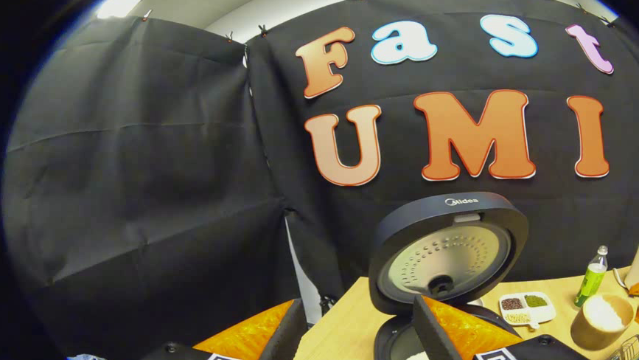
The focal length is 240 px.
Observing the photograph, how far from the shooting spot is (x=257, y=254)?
3.017ft

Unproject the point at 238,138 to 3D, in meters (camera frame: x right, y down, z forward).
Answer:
(-0.347, -0.205, 0.952)

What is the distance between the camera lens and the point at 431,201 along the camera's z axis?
0.230 metres

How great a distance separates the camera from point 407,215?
0.235 metres

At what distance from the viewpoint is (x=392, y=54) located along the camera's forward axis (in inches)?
26.82

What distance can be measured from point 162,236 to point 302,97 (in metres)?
0.773

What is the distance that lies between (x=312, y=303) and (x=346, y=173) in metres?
0.912

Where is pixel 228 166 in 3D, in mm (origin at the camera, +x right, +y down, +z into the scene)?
(-359, -67, 876)

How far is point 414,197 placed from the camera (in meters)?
0.698

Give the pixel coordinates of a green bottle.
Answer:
(591, 277)

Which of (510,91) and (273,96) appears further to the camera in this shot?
(273,96)

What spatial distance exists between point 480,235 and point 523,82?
61.9 cm

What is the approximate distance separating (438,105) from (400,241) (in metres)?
0.570

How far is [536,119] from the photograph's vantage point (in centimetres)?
44.4

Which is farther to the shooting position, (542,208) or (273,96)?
(273,96)

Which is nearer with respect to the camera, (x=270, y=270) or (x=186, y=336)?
(x=186, y=336)

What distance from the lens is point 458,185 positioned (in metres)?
0.612

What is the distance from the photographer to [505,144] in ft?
1.683
